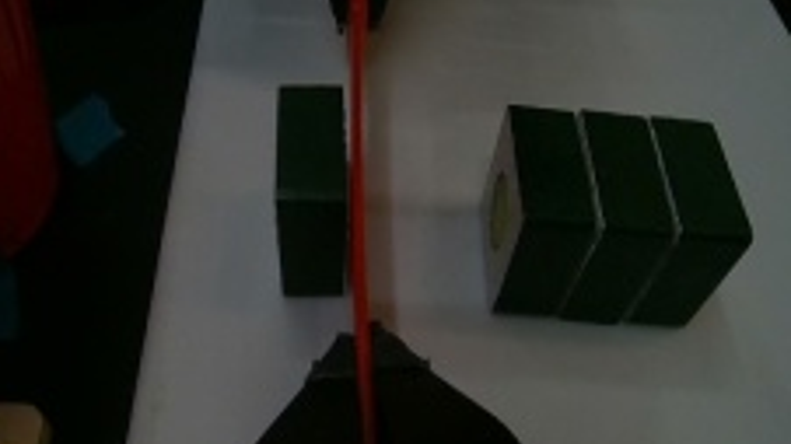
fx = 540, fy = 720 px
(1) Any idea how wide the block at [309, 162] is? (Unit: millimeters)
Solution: About 19 millimeters across.
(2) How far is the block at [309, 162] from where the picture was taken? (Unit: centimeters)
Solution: Roughly 15.7 centimeters from the viewpoint.
